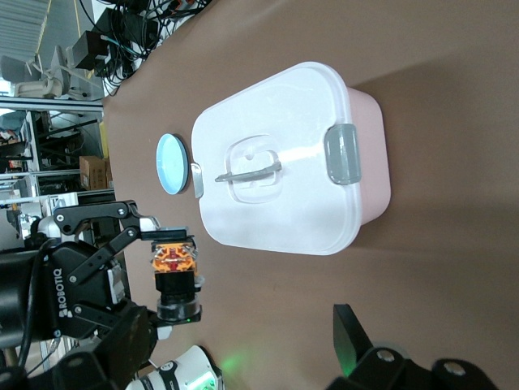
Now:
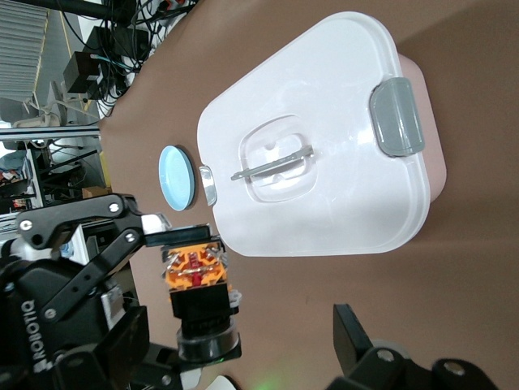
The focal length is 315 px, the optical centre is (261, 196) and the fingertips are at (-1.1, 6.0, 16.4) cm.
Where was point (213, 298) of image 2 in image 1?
[183, 280]
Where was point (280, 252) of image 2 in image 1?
[250, 245]
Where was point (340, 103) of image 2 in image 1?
[304, 134]
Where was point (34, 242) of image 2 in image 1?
[64, 230]
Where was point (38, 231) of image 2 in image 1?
[68, 223]
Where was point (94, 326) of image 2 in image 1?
[101, 290]
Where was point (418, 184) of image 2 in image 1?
[353, 206]
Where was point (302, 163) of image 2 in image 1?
[273, 176]
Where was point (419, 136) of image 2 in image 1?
[357, 171]
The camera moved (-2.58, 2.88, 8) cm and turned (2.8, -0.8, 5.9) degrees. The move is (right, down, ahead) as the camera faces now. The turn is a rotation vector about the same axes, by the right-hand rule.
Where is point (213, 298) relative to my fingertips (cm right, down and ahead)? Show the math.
Same point in image 1: (183, 280)
Lens distortion: small
With the camera's turn undone = (183, 280) rotated by (-2.8, 0.8, -5.9) degrees = (196, 304)
Shift in x = 196 − 213 = -17 px
Pixels from centre = 196 − 261 = -65 px
Depth = (focal length × move right − pixels from centre × move ahead) / shift = (315 × (-2.58) − (-65) × 8) / (-17) = (-812.7 − (-520)) / (-17) = -292.7 / (-17) = 17.2 cm
Right of the camera = (x − centre x) × depth / focal length = (213 − 261) × 17.2 / 315 = -2.6 cm
Down from the camera = (y − centre y) × depth / focal length = (298 − 196) × 17.2 / 315 = 5.6 cm
Offset = (right, down, depth) − fingertips = (-2.6, 5.6, 17.2) − (-1.1, 6.0, 16.4) = (-1.5, -0.4, 0.8) cm
Would the fingertips close on that exact spot? maybe
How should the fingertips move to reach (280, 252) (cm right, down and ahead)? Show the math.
Same point in image 1: (250, 245)
Lens distortion: small
With the camera's turn undone = (250, 245) rotated by (-2.8, 0.8, -5.9) degrees = (260, 262)
Shift in x = 260 − 280 = -20 px
Pixels from centre = 260 − 261 = -1 px
Depth = (focal length × move right − pixels from centre × move ahead) / shift = (315 × (-2.58) − (-1) × 8) / (-20) = (-812.7 − (-8)) / (-20) = -804.7 / (-20) = 40.2 cm
Right of the camera = (x − centre x) × depth / focal length = (280 − 261) × 40.2 / 315 = 2.4 cm
Down from the camera = (y − centre y) × depth / focal length = (252 − 196) × 40.2 / 315 = 7.1 cm
Offset = (right, down, depth) − fingertips = (2.4, 7.1, 40.2) − (-1.1, 6.0, 16.4) = (3.5, 1.1, 23.8) cm
Would the fingertips close on that exact spot? no
